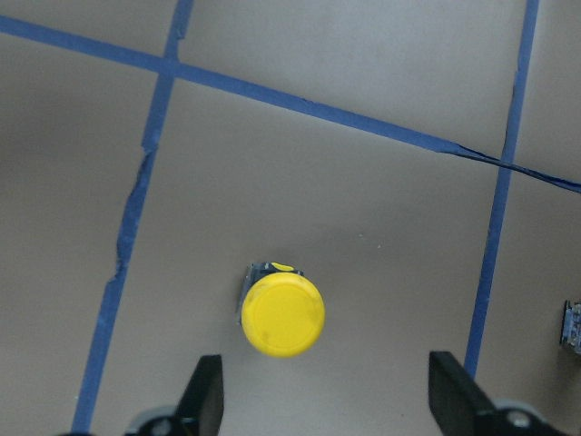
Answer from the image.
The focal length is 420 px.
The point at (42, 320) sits 24 centimeters from the camera.
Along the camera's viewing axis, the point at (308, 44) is 28 centimeters out.
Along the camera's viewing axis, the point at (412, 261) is 29 centimeters out.
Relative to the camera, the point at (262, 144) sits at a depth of 27 centimeters.
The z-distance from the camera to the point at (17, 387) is 24 centimeters.
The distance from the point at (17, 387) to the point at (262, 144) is 20 centimeters.
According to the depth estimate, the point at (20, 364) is 24 centimeters from the camera.
